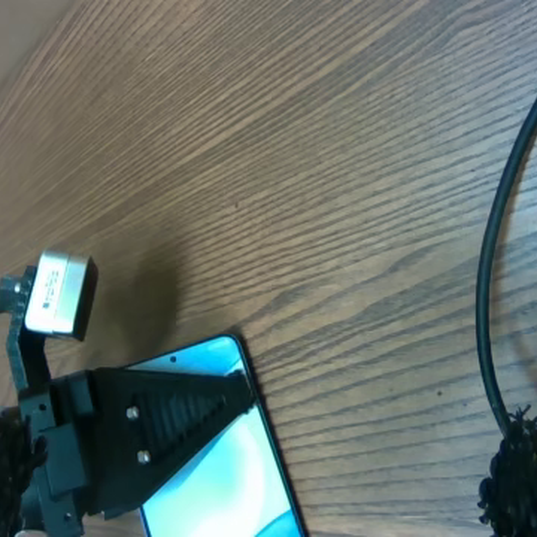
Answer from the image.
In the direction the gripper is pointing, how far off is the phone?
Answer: 0.12 m.
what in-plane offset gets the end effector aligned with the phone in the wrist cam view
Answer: 0.02 m to the left, then 0.16 m down.
